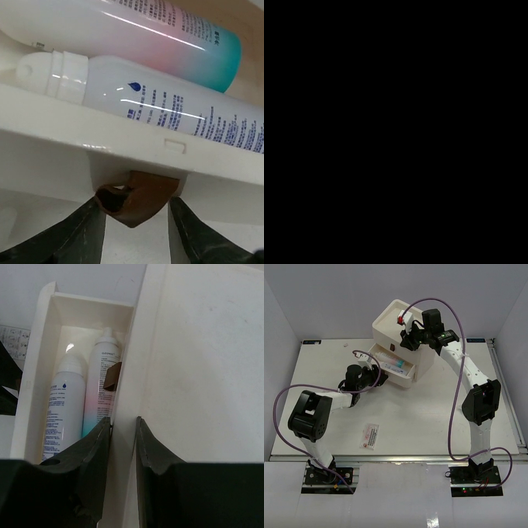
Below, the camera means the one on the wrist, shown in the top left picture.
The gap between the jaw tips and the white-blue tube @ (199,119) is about 5 cm.
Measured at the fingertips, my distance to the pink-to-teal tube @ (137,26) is 9 cm.
